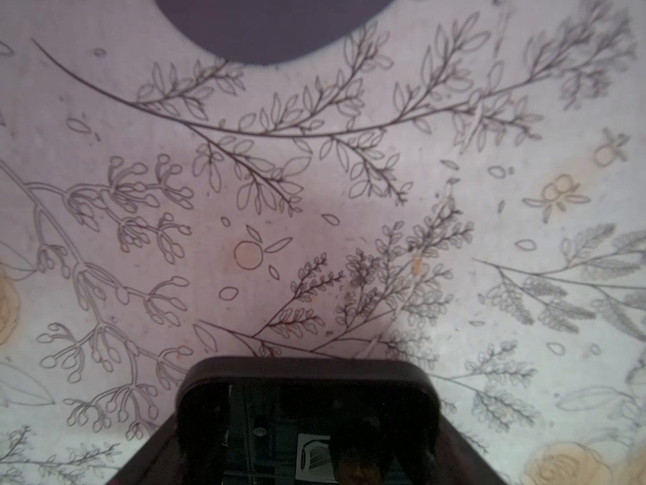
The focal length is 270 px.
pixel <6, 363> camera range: 9 cm
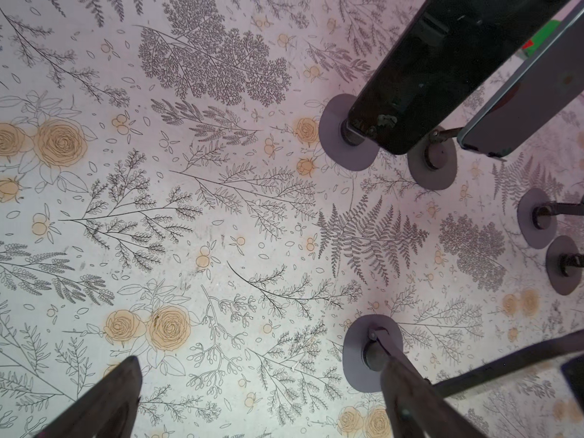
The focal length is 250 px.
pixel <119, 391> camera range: 7 cm
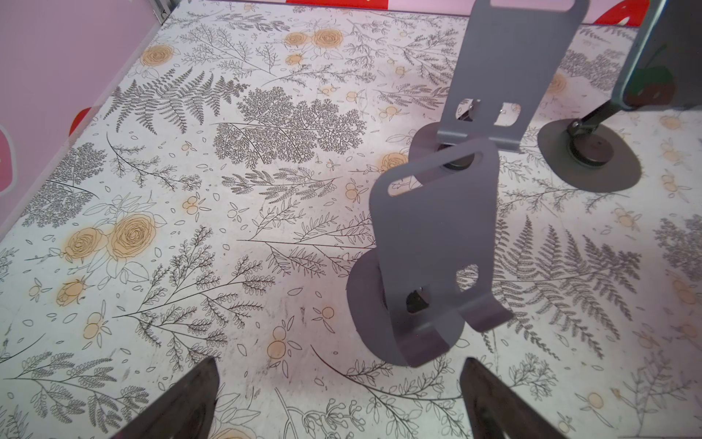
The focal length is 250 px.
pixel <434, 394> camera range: 16 cm
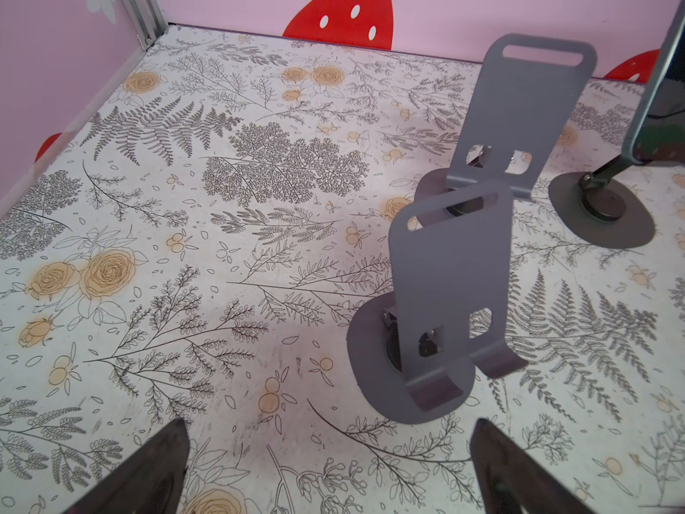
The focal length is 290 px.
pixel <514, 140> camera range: 20 cm
